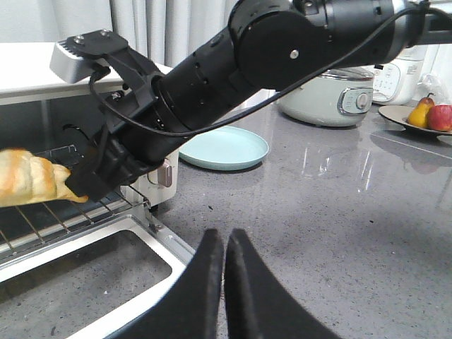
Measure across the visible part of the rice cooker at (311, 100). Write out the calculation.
Real size ≈ 24.0 cm
Endpoints: (276, 103), (372, 95)
Apparent size = √((372 − 276)² + (103 − 95)²) = 96 px
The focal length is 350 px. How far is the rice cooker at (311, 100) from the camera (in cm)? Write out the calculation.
Depth = focal length × real size / apparent size = 350 × 24.0 / 96 = 87.5 cm
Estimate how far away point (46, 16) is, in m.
0.547
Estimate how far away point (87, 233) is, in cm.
38.4
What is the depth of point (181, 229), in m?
0.464
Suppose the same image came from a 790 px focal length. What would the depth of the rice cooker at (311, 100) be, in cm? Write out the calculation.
Depth = focal length × real size / apparent size = 790 × 24.0 / 96 = 197.5 cm
